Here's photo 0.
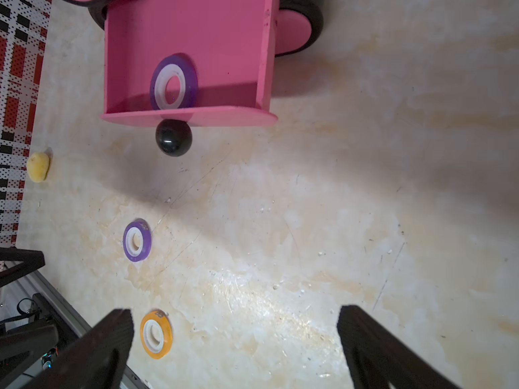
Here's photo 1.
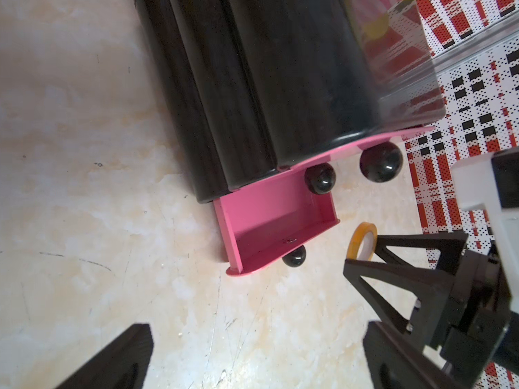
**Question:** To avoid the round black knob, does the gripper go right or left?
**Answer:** Left.

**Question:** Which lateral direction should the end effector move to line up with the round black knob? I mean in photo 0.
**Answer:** Left.

